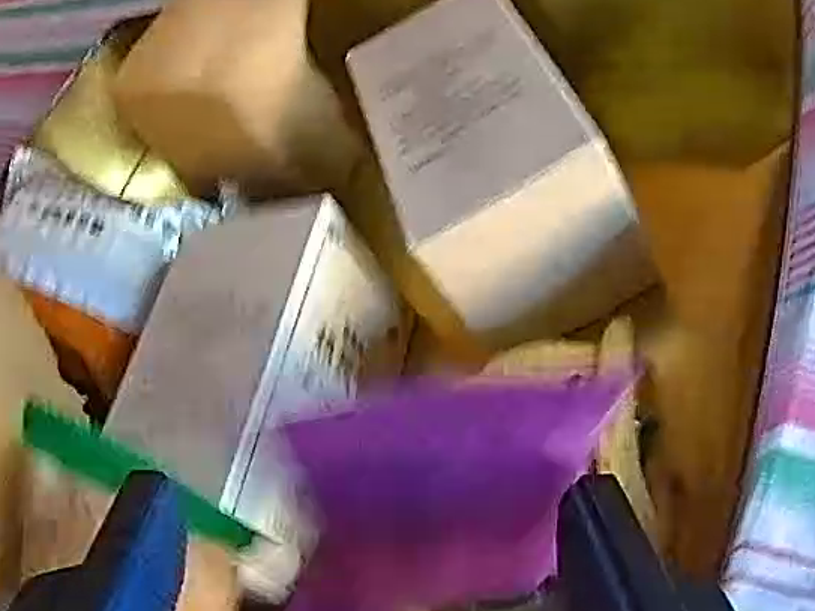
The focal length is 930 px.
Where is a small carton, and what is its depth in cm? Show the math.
Pixel: (515, 204)
Opposite edges: (401, 227), (591, 117)
Size in the image = √((591 - 401)² + (227 - 117)²) = 220 px
Actual size ≈ 4.8 cm
Depth = focal length · actual size / size in the image = 930 · 4.8 / 220 = 20.3 cm
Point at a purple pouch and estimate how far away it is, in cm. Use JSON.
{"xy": [440, 482], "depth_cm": 14.3}
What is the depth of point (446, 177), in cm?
20.8
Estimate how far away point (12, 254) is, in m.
0.26
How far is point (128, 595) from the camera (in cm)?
9.4
